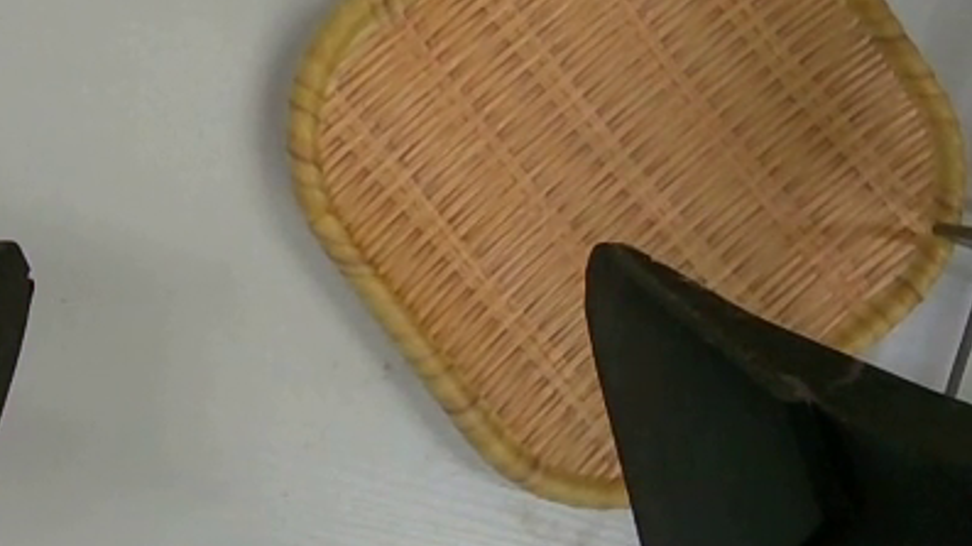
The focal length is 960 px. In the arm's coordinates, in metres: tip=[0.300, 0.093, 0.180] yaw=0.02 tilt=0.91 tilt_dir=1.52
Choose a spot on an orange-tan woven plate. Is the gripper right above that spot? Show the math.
Orange-tan woven plate: at (640, 50)
Where the gripper would land: (288, 219)
Error right in the picture: about 0.120 m
Error up in the picture: about 0.057 m
Picture right, in the arm's axes = (cos(yaw), sin(yaw)) = (cos(0.02), sin(0.02)) = (1.000, 0.020)
Picture up, in the arm's axes = (-sin(yaw), cos(yaw)) = (-0.020, 1.000)
Move = error right * picture right + error up * picture up = 0.120 * (1.000, 0.020) + 0.057 * (-0.020, 1.000) = (0.119, 0.059) m
New position = tip + move = (0.300, 0.093) + (0.119, 0.059) = (0.419, 0.152) m
Distance to move = sqrt(0.119^2 + 0.059^2) = 0.133 m
Lined up (within 0.02 m)? 0.133 >= 0.02, so no
